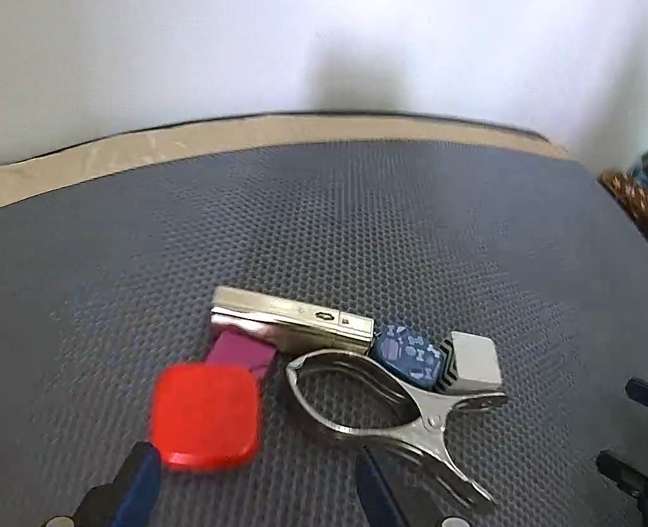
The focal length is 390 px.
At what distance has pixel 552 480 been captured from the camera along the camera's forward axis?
0.193 metres

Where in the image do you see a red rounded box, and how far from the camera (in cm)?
[204,415], 15.5 cm

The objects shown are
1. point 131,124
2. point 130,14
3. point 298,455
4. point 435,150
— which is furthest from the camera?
point 435,150

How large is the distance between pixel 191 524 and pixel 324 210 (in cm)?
24.0

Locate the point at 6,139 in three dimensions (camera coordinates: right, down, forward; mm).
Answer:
(-279, -133, 263)

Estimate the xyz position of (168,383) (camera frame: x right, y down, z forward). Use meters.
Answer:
(-0.070, 0.053, 0.162)

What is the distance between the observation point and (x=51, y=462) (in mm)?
144

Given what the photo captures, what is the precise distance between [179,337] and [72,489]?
0.105m

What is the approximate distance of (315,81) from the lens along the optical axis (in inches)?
15.04

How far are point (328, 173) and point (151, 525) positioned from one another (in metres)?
0.300

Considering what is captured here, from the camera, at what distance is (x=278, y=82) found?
0.365 metres

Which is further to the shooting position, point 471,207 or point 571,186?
point 571,186

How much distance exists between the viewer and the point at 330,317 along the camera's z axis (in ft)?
0.683

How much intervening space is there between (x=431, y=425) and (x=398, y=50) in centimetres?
38.1

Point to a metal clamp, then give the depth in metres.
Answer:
(382, 420), 0.200 metres

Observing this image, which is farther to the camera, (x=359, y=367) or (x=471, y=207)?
(x=471, y=207)

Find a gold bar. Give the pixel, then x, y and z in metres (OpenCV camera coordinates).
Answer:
(293, 316), at (-0.016, 0.028, 0.203)

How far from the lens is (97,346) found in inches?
7.68

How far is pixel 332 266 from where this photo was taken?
273 millimetres

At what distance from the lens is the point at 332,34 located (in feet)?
1.140
